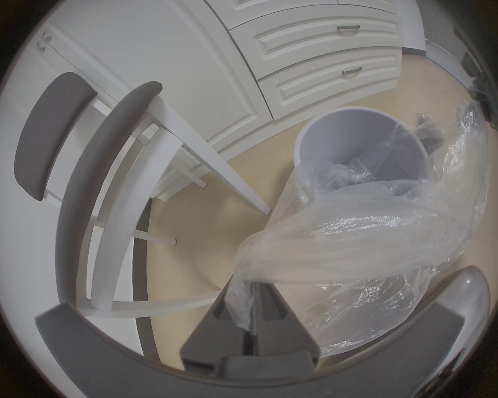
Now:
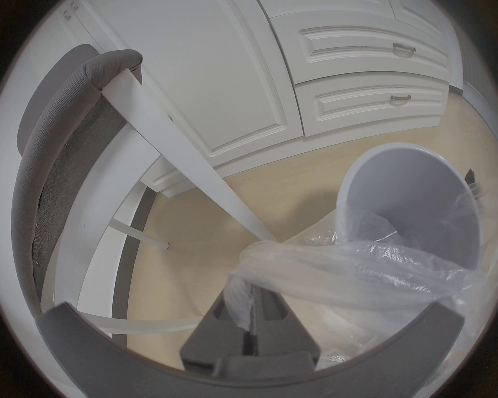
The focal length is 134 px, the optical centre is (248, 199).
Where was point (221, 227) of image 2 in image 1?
[220, 210]
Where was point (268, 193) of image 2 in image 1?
[253, 173]
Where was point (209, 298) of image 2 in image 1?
[223, 272]
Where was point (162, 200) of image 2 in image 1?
[159, 204]
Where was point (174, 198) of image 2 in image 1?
[170, 199]
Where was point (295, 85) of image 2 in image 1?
[257, 81]
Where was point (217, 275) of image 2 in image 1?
[225, 250]
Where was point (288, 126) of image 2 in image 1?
[258, 114]
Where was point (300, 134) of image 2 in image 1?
[270, 119]
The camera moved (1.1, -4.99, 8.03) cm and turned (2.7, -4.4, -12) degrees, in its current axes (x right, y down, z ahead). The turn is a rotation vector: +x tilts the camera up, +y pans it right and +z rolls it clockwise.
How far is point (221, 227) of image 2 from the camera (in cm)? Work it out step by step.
Same point in image 1: (220, 210)
Lens distortion: small
With the camera's turn undone = (220, 210) rotated by (-2.7, 4.4, 12) degrees = (228, 211)
Shift in y = 211 - 227 = -16 px
Pixels from centre = 211 - 199 = 12 px
Depth = (focal length · move down - pixels from centre · move ahead) / shift = (134 · (-4.99) - 12 · 8.03) / (-16) = (-668.66 - 96.36) / (-16) = -765.02 / (-16) = 47.8 cm
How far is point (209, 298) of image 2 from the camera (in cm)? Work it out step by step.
Same point in image 1: (223, 272)
Lens distortion: too large to triangulate
Depth ≈ 34.7 cm
